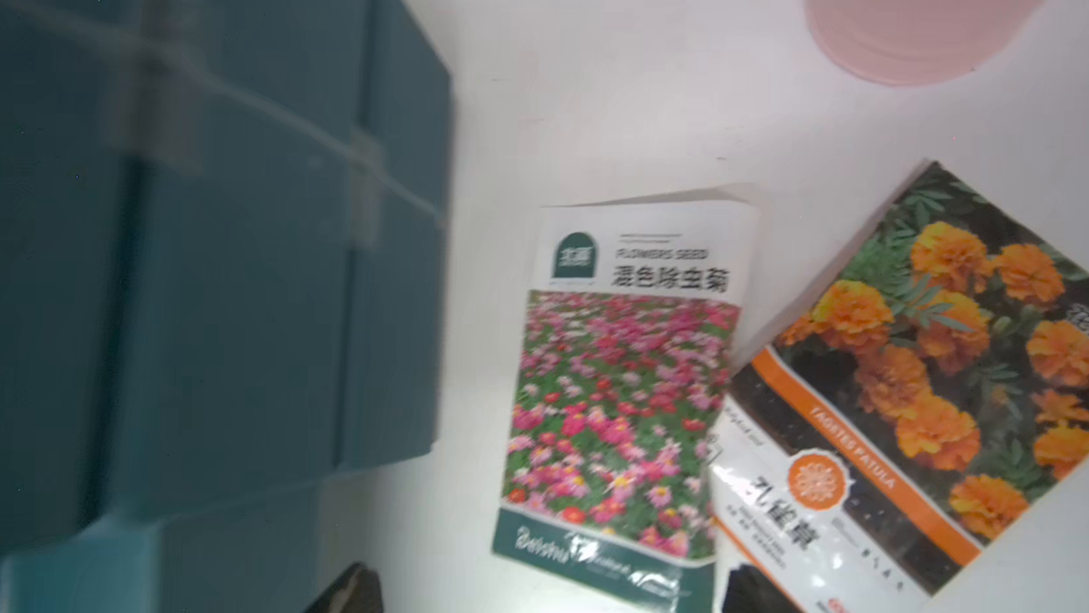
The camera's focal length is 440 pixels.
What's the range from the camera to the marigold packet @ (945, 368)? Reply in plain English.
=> Somewhere near 18 cm.
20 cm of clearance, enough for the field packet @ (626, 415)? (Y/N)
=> Y
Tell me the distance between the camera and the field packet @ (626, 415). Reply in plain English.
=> 20 cm or so.
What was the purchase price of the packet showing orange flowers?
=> The photo cannot show that.
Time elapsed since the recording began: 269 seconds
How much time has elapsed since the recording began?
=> 269 seconds
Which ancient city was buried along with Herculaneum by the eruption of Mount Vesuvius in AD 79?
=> The ancient city of Pompeii was buried by that eruption.
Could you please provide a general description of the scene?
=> Two printed packets with pictures of flowers lie on a white surface. A large dark blue, box-like structure with strips of tape occupies the left side, and part of a pink object is visible at the top right. Two dark gripper tips appear along the bottom edge.
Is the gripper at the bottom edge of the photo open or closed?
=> The gripper is open, with its two dark fingertips set well apart.
